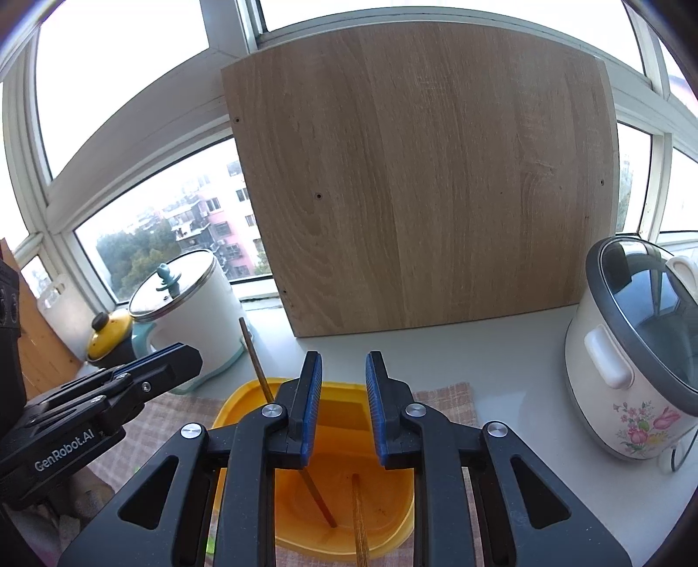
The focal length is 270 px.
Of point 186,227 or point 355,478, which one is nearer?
point 355,478

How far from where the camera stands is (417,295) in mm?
352

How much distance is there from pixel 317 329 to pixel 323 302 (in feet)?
0.163

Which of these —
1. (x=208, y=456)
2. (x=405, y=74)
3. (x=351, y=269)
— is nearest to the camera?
(x=208, y=456)

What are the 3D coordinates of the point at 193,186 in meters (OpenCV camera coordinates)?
(-0.280, -0.193, 0.414)

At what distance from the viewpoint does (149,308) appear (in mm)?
295

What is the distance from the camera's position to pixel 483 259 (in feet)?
1.031

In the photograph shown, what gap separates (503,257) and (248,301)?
456mm

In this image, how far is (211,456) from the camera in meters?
0.064

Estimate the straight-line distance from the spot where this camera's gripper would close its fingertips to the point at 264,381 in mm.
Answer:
86

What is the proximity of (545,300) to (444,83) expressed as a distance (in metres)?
0.337

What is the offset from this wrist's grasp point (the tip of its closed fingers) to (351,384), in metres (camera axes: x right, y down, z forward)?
(0.004, 0.027, 0.042)

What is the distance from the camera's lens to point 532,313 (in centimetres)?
34.2

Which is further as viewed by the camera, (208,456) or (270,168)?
(270,168)

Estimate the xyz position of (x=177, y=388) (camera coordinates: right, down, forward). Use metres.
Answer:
(-0.240, 0.142, 0.315)

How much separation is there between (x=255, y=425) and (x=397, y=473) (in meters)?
0.222

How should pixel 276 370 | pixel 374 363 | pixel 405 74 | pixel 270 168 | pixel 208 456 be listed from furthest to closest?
1. pixel 276 370
2. pixel 270 168
3. pixel 405 74
4. pixel 374 363
5. pixel 208 456

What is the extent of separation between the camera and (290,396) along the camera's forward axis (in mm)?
92

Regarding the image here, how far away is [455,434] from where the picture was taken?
7.1cm

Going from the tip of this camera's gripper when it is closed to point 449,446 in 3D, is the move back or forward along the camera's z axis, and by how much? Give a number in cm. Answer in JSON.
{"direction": "back", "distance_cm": 6.8}

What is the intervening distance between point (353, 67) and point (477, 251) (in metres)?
0.268

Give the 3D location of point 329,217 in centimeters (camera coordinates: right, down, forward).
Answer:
(-1.7, -8.7, 31.2)

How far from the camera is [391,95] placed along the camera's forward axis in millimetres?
232

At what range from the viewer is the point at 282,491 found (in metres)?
0.208

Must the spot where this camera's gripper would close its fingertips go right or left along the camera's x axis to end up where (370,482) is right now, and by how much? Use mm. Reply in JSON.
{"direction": "right", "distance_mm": 25}

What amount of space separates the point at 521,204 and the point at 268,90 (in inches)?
13.14

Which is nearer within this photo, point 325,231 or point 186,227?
point 325,231
